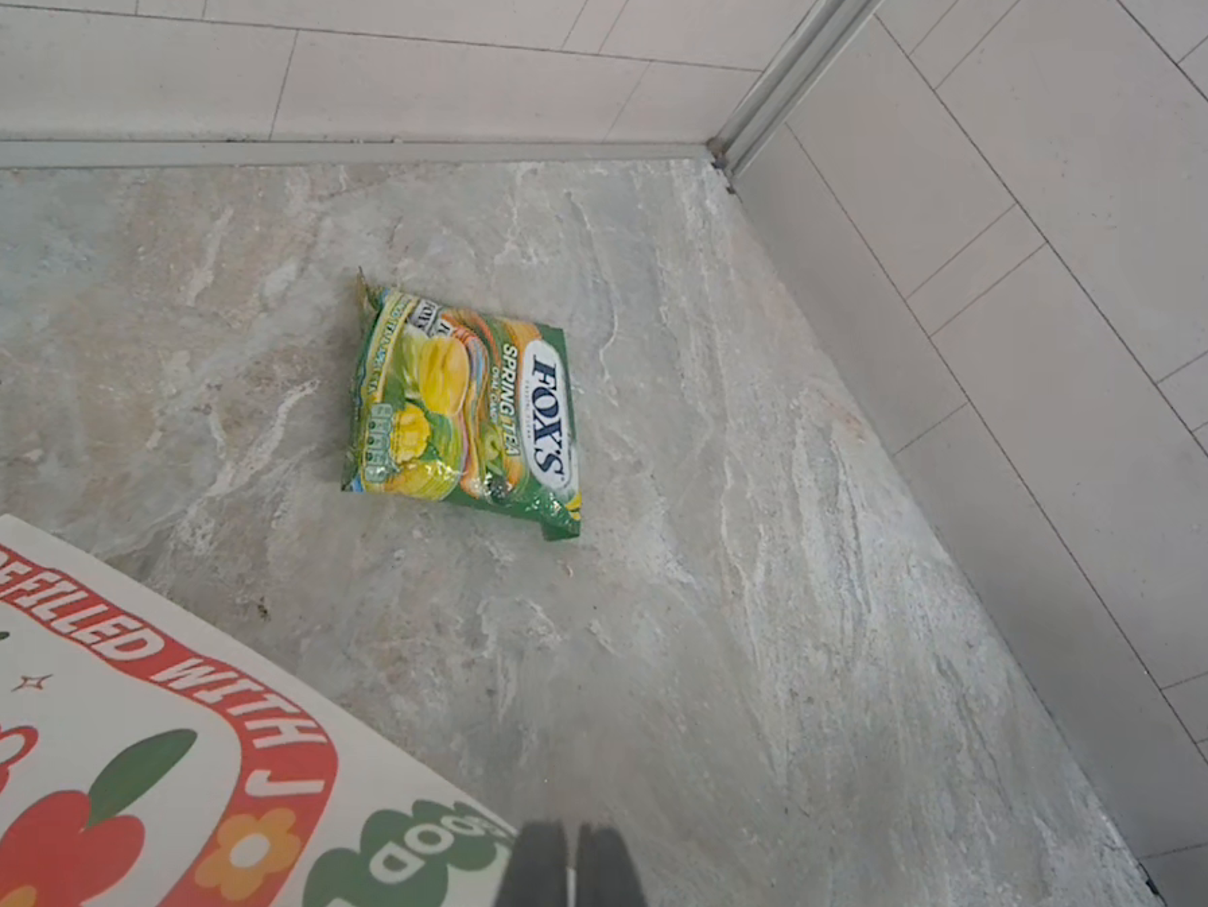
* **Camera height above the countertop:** 44.2 cm
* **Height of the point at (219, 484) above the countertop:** 0.0 cm
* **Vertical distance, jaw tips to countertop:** 34.8 cm
